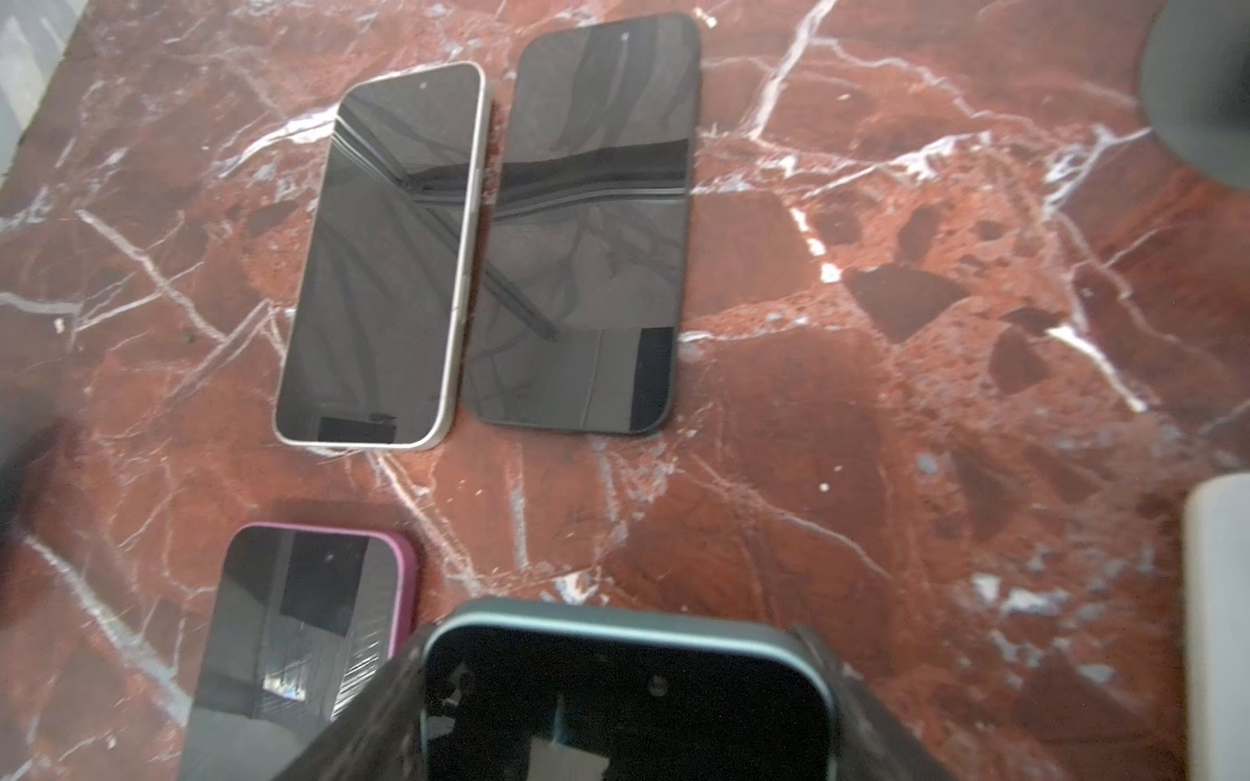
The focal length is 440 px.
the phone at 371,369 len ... 14.8 centimeters.
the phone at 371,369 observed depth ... 16.0 centimeters.
